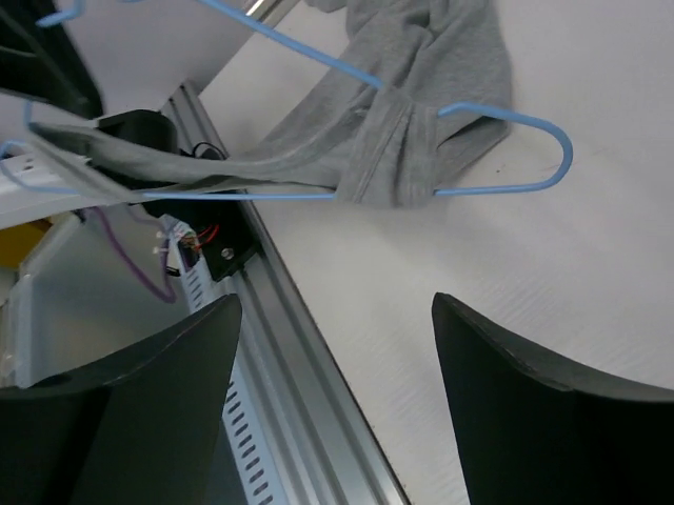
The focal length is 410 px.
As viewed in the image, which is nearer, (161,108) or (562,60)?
(562,60)

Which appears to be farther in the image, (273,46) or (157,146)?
(273,46)

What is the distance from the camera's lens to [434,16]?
1.366 feet

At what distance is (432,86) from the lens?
388mm

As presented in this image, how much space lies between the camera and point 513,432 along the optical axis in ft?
0.271

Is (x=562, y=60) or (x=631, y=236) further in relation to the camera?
(x=562, y=60)

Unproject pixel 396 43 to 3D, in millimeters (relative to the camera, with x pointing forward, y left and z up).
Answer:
(421, -60, 222)

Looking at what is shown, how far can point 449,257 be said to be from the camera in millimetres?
321

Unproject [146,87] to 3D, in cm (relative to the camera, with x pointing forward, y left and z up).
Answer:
(66.0, 31.0, 27.6)

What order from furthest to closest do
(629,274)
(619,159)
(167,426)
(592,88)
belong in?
(592,88) > (619,159) > (629,274) > (167,426)

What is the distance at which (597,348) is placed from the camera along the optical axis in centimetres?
24.8

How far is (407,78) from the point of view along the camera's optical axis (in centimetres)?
39.7

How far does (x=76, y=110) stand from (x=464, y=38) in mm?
341

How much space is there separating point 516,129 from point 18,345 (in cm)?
81.7

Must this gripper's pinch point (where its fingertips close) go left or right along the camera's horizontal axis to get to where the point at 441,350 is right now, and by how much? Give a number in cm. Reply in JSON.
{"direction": "right", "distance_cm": 3.7}

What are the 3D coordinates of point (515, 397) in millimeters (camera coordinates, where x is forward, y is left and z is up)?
(81, -35, -28)

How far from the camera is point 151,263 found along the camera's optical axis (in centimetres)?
54.8

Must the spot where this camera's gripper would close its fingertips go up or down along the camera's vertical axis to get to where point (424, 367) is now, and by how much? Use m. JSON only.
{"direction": "down", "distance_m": 0.063}

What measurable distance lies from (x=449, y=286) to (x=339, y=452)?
15.2cm

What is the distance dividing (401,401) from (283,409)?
11.0cm

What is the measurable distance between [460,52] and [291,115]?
202mm

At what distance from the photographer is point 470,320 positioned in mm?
116

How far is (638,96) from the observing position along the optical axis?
286 mm

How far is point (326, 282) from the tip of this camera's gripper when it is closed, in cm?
22.9

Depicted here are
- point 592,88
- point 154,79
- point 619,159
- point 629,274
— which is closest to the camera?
point 629,274

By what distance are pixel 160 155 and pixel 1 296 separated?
754 millimetres

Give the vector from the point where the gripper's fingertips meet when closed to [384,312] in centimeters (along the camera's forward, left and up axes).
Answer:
(18.5, -3.9, -2.7)
